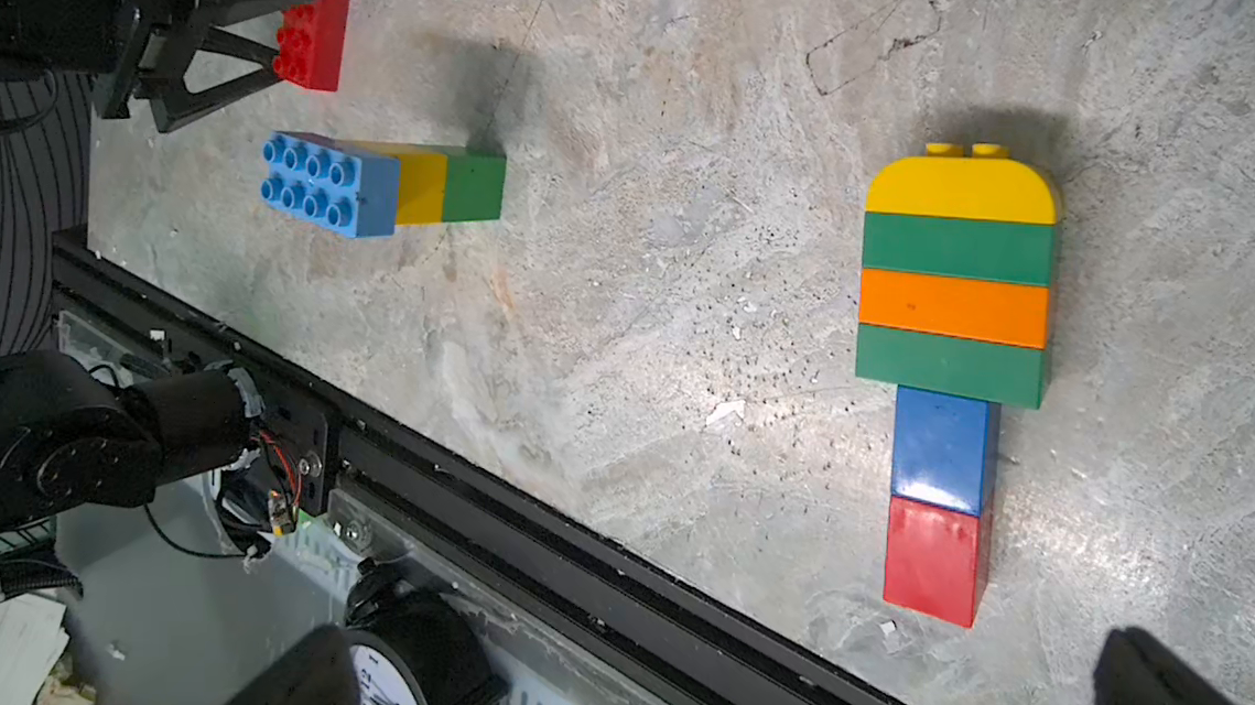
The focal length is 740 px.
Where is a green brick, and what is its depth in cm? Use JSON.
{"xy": [986, 372], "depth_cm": 25.3}
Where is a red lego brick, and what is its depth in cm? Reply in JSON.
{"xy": [934, 542], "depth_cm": 26.5}
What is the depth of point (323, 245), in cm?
47.4
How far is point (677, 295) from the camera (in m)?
0.348
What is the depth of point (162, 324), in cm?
57.4
